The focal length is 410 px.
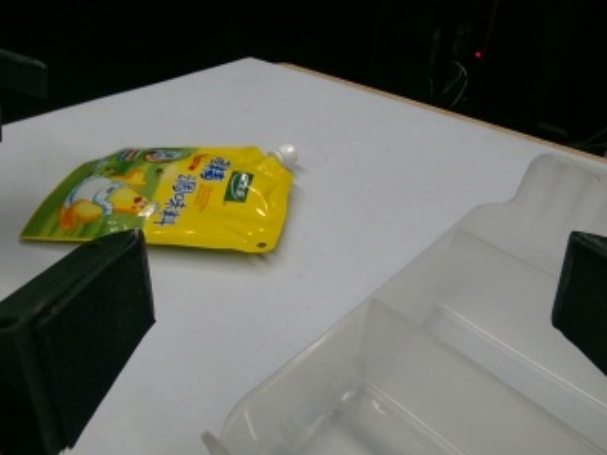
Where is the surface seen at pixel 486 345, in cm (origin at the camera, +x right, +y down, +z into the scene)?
(10.6, 6.9, 23.6)

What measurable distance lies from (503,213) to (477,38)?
73.23 inches

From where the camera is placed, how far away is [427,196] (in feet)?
1.175

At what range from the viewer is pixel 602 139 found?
1.492 metres

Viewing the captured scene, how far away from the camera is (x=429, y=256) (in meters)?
0.223

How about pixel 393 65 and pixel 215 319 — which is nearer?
pixel 215 319

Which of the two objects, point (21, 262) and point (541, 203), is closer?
point (541, 203)

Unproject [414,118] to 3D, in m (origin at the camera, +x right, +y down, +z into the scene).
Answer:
(0.133, -0.131, 0.491)

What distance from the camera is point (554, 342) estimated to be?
217 mm

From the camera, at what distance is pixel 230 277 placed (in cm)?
28.5

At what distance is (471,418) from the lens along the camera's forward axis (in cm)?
16.7

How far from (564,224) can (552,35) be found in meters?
1.540

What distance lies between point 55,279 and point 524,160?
0.433m

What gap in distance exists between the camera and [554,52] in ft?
4.616

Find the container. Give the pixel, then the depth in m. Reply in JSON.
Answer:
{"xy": [482, 332], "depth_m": 0.242}

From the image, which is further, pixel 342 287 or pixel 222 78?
pixel 222 78

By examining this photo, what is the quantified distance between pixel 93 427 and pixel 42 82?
222 millimetres

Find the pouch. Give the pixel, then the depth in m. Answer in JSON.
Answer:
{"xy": [169, 194], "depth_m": 0.339}

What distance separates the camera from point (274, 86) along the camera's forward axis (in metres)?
0.586
